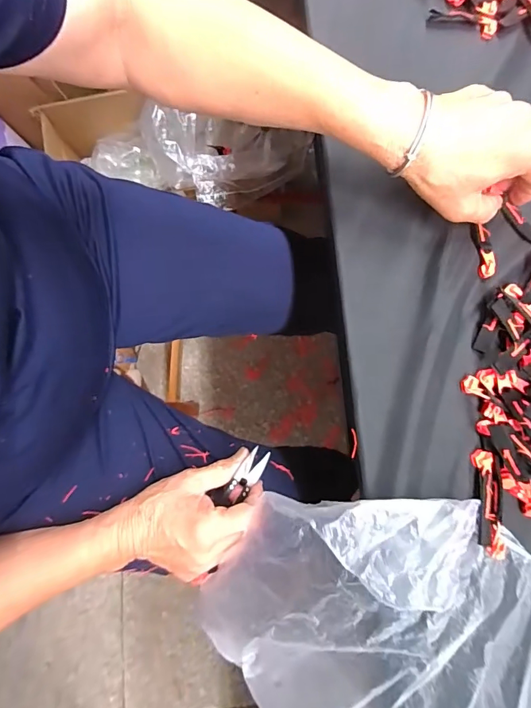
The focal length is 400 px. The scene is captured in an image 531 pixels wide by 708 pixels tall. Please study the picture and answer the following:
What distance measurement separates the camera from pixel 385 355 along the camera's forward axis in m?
0.311

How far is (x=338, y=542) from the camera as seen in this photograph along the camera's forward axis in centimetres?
28.2

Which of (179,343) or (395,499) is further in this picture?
(179,343)

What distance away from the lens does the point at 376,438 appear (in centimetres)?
30.8

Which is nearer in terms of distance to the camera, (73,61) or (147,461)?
(73,61)

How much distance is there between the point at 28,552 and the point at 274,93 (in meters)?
0.400

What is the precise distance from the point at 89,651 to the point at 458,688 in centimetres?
107.2

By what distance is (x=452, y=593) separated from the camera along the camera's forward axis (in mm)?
264

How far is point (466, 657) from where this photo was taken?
0.984 feet

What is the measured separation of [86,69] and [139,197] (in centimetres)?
19.6

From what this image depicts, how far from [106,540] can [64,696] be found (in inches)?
39.82

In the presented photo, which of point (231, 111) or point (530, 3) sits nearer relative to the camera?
point (231, 111)

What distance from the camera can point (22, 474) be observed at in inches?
13.89

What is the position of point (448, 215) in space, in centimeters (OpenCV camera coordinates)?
(13.9, -10.8, 29.1)

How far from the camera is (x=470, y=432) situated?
0.313 metres

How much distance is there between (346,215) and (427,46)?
19.2cm

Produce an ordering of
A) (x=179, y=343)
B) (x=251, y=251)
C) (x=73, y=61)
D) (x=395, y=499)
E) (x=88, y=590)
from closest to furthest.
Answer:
(x=73, y=61)
(x=395, y=499)
(x=251, y=251)
(x=179, y=343)
(x=88, y=590)

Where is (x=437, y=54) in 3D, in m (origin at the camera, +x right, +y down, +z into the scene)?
(0.162, -0.283, 0.340)

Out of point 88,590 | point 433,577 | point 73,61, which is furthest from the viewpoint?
point 88,590

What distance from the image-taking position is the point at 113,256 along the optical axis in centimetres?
41.7

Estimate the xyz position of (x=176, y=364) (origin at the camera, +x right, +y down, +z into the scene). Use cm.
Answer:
(-20.9, 1.3, 98.2)

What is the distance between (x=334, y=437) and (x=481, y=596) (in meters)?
0.776

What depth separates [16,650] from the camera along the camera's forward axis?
1082 mm
